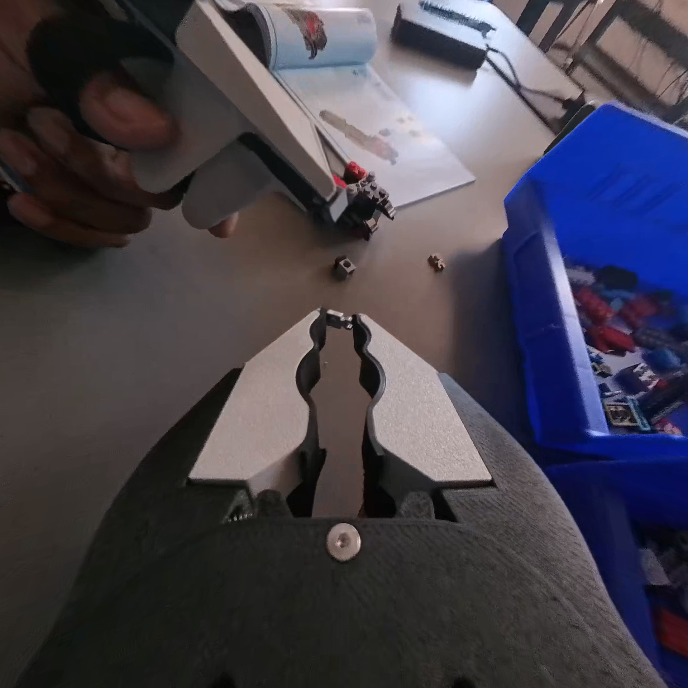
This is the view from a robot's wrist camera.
### I'd like the distance from the camera to pixel (x=671, y=622). I need it in cm.
15.3 centimeters

### what is distance of pixel (x=394, y=249) to the camera
I need it in cm.
22.8 centimeters

### Tell me the distance from the camera to pixel (x=655, y=200). I need it in cm.
22.7 centimeters

